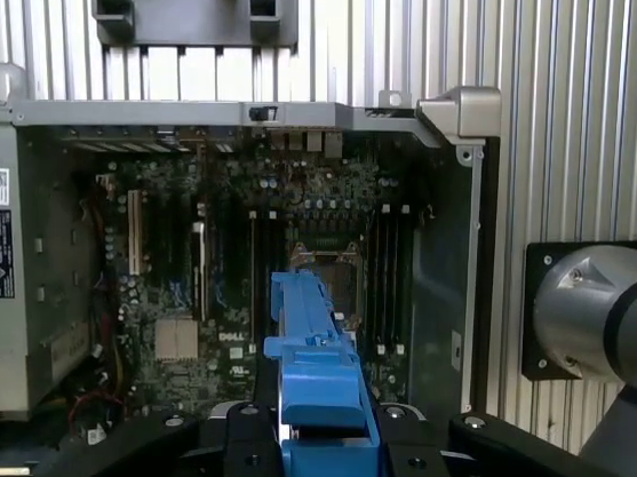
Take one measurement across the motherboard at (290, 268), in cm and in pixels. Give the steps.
Actual size ≈ 31.1 cm
Edge pixels: (116, 279), (410, 261)
Size in the image = sqrt((410 - 116)^2 + (279 - 261)^2) = 295 px
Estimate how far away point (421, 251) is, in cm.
46.8
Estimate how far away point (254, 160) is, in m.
0.462
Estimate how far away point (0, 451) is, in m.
0.365
